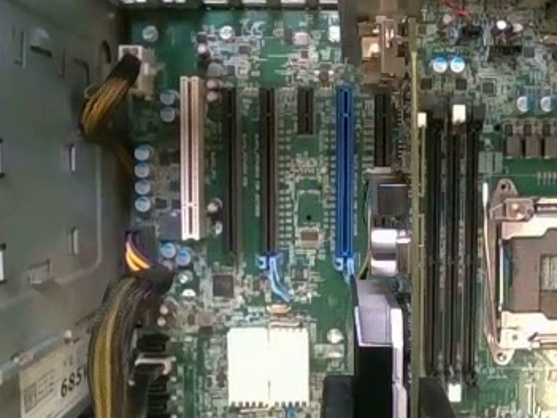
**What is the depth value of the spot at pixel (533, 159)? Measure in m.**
Roughly 0.325 metres.

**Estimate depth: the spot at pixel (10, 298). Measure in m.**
Roughly 0.244 metres.

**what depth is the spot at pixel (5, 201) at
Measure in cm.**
It's 23.9 centimetres away.

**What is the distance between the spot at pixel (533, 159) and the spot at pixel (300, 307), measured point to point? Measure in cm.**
I get 14.9 centimetres.

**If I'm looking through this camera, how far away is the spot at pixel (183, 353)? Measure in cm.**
Close to 35.4 centimetres.

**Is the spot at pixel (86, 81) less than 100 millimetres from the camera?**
Nope

